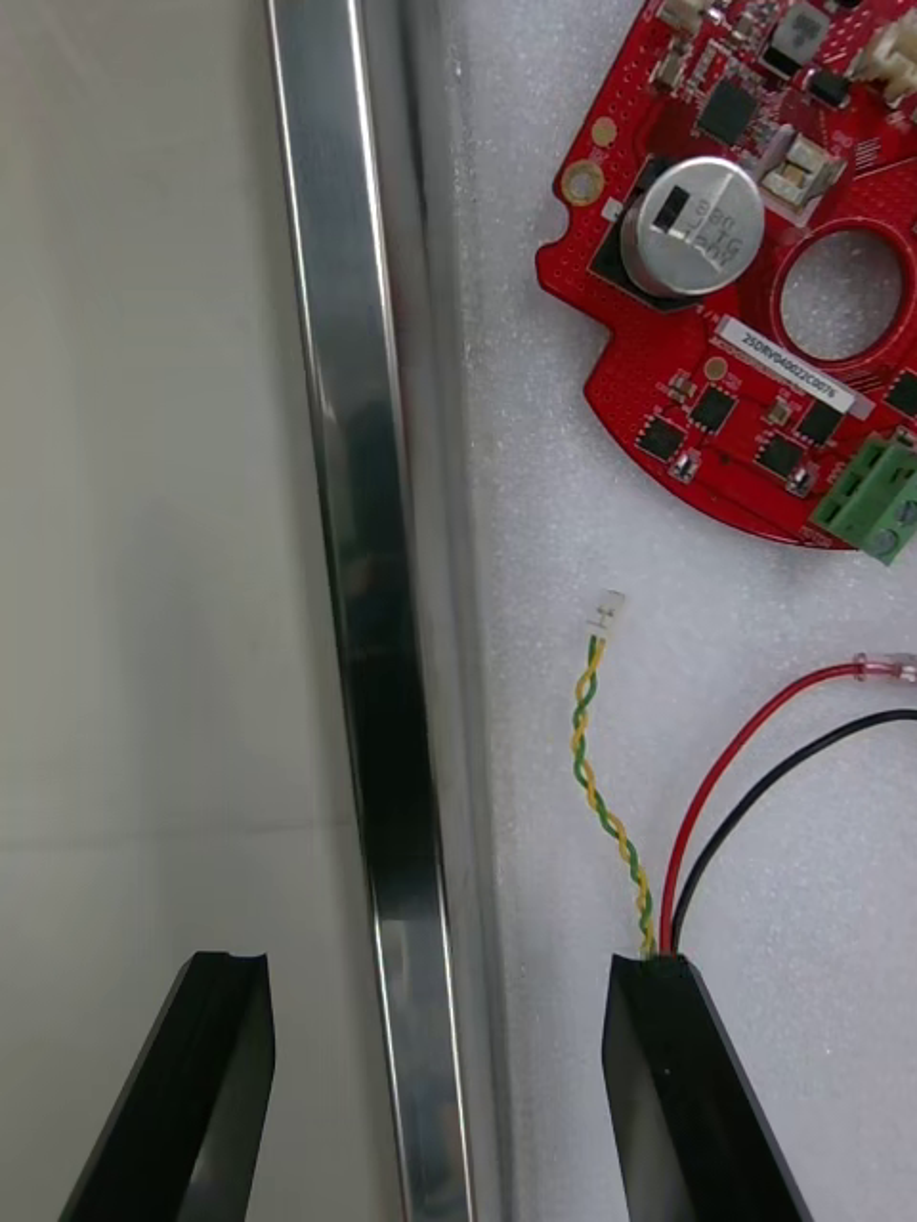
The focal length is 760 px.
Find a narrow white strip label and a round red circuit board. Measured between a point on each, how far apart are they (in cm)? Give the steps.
Narrow white strip label: pixel (759, 350), depth ≈ 11.4 cm
Round red circuit board: pixel (650, 367), depth ≈ 11.6 cm
Gap across the image ≈ 1.6 cm
Depth gap = 11.6 − 11.4 = 0.2 cm
Total distance = √(gap across the image² + depth gap²) = √(1.6² + 0.2²) = 1.6 cm
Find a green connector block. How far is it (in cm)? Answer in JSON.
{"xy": [877, 503], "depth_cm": 11.6}
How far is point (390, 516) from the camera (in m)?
0.10
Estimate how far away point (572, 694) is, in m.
0.13
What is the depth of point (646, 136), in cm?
10.4
